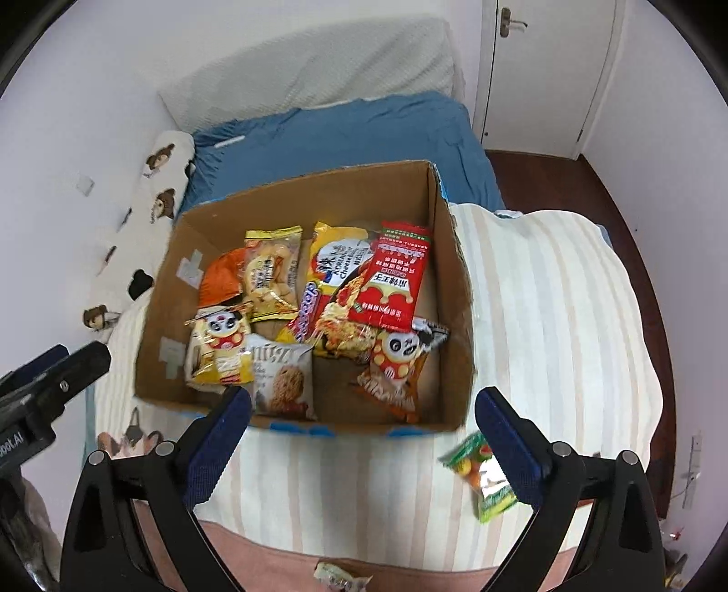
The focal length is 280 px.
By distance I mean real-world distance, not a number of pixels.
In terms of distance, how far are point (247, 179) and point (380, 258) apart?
962 millimetres

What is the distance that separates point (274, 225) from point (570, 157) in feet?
7.28

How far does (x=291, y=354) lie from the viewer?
27.0 centimetres

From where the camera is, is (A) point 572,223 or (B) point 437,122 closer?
(A) point 572,223

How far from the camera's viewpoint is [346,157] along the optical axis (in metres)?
0.94

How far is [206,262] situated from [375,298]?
270 mm

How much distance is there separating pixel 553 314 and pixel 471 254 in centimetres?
12.0

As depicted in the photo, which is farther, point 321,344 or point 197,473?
point 321,344

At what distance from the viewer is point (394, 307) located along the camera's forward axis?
259 mm

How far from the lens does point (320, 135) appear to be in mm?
1011

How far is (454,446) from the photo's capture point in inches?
9.54

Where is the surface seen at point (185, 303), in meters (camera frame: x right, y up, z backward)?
(-0.238, 0.007, -0.326)

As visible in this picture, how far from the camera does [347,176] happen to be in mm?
274

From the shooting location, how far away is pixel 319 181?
0.28 meters

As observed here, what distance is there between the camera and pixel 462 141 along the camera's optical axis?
2.851ft

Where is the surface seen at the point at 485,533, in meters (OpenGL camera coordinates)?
(0.131, -0.238, -0.202)

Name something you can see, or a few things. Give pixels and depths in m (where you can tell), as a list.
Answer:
- pale wrapper (339,576)
- cream striped blanket (555,319): 0.255 m
- small green candy packet (473,465): 0.224 m
- open brown cardboard box (448,255)

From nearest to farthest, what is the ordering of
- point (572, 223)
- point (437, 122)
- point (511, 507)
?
point (511, 507) → point (572, 223) → point (437, 122)
